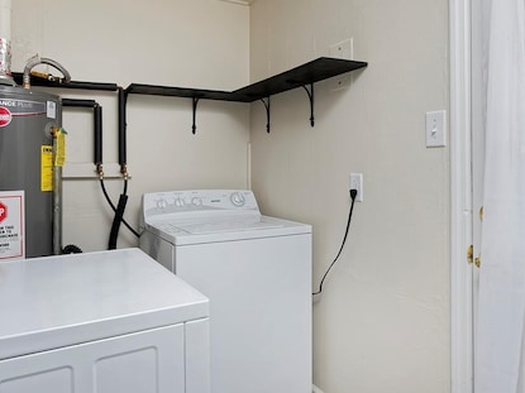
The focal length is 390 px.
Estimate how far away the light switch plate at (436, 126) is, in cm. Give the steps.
Edge pixels: (436, 110), (436, 148)
Real span ≈ 13.6 cm
Apparent span = 148 − 110 = 38 px
Depth = focal length × real span ÷ apparent span = 390 × 13.6 ÷ 38 = 139.6 cm
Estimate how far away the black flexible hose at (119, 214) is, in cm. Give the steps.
Edge pixels: (127, 180), (111, 250)
Real span ≈ 40.3 cm
Apparent span = √((127 − 111)² + (250 − 180)²) = 72 px
Depth = focal length × real span ÷ apparent span = 390 × 40.3 ÷ 72 = 218.3 cm
